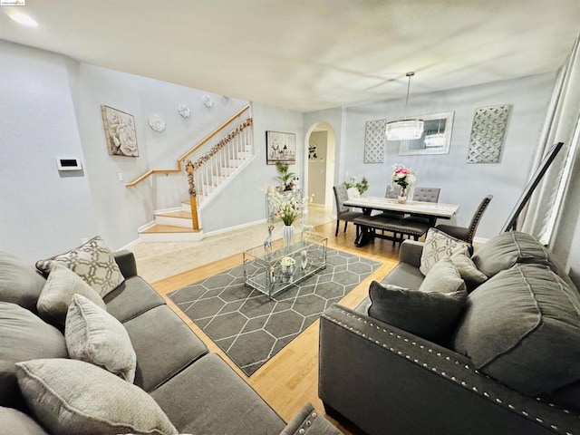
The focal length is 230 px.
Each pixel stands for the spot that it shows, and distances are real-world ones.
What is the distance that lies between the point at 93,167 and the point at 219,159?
2.23m

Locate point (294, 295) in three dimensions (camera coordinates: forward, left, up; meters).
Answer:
(2.46, -0.04, -0.84)

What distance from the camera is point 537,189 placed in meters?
2.59

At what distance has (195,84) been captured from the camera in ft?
12.5

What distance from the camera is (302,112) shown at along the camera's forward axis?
6016 mm

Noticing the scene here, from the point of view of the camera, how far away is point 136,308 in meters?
1.55

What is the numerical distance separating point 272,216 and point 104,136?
3420 mm

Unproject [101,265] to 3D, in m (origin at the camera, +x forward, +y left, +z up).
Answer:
(1.67, 1.36, -0.35)

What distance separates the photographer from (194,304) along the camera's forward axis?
232 cm

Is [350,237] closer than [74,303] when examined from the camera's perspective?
No

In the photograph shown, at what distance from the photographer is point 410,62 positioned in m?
2.90

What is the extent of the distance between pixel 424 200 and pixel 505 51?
7.18 ft

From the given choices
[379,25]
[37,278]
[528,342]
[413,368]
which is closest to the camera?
[528,342]

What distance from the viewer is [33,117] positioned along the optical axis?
2.47 metres

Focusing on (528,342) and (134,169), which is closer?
(528,342)

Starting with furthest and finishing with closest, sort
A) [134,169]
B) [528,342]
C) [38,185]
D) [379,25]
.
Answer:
[134,169], [38,185], [379,25], [528,342]

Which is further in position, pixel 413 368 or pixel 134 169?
pixel 134 169

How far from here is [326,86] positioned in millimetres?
3848

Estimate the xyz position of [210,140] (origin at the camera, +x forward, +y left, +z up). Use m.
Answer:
(5.46, 1.88, 1.81)

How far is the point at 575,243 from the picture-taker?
1.57 m

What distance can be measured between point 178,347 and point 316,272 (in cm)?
197

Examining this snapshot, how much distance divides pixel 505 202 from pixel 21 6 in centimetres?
620

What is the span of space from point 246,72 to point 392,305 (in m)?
3.45
